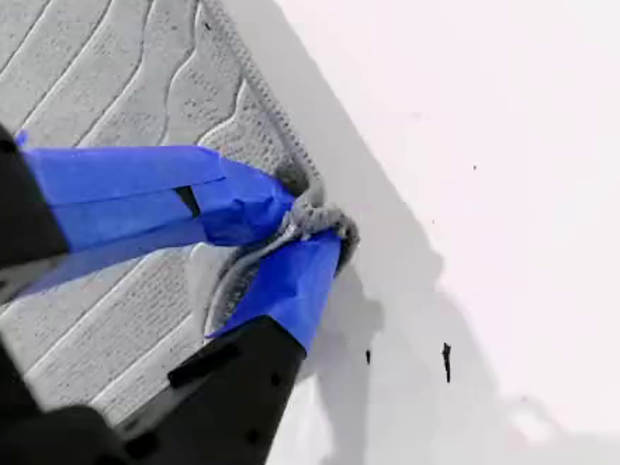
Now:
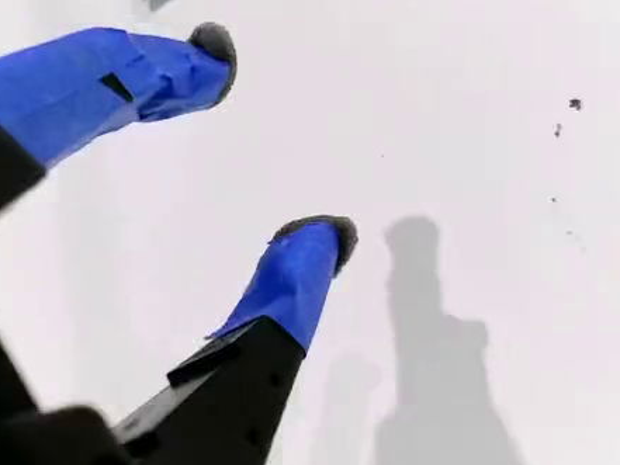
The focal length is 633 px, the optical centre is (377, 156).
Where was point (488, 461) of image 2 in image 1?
out of view
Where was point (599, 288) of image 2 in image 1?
out of view
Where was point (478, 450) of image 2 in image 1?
out of view
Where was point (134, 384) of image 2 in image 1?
out of view
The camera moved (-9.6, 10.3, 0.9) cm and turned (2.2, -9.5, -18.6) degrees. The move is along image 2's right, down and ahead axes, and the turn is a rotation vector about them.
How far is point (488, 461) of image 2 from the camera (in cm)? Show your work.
In image 1: out of view, so can't triangulate
Depth by eye ≈ 18.1 cm
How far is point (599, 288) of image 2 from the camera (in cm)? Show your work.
In image 1: out of view, so can't triangulate
Depth by eye ≈ 17.6 cm
